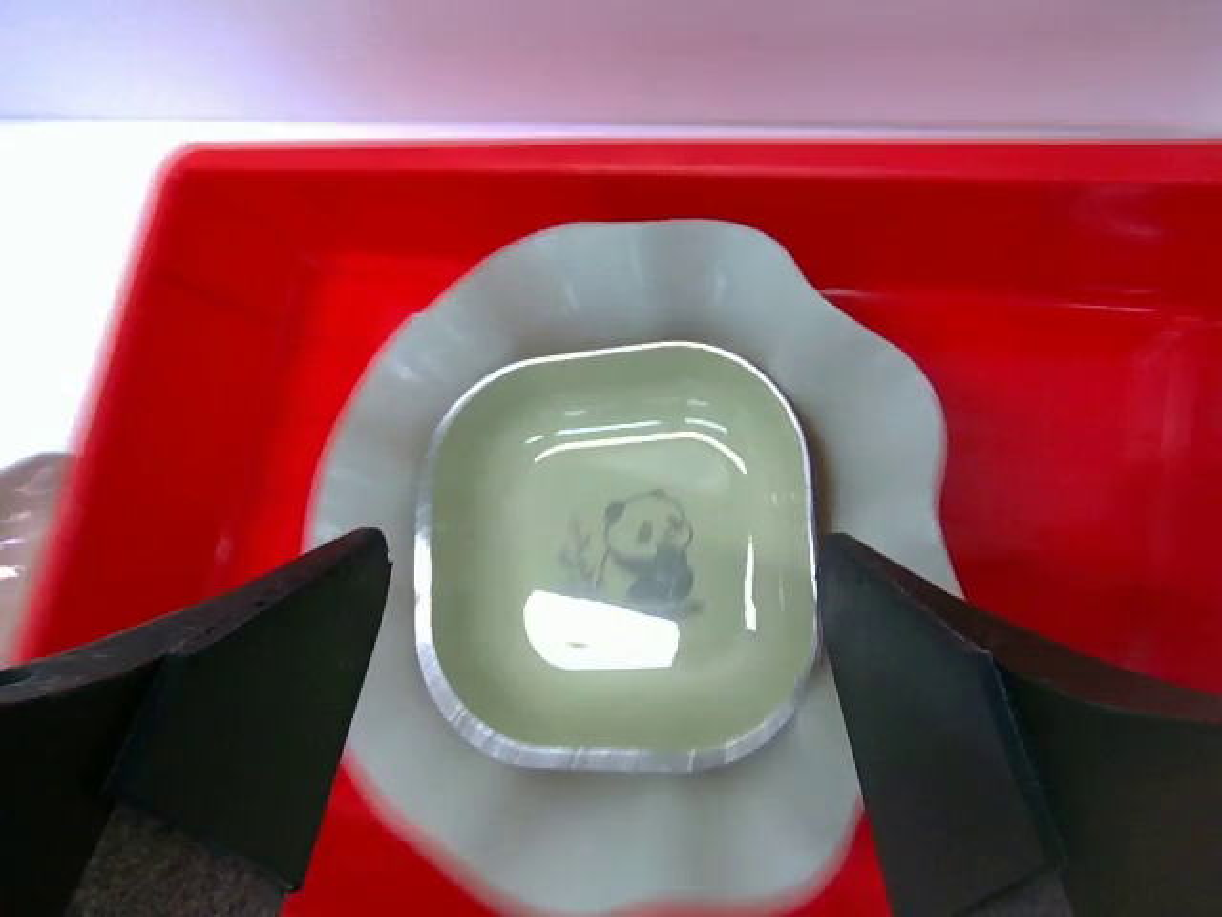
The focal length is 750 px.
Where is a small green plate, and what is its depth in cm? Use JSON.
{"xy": [617, 619], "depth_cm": 27.2}
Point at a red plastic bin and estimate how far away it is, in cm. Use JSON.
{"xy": [1045, 276], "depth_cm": 26.3}
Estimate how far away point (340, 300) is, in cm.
38.4
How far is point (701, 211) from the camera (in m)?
0.27
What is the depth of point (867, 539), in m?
0.23
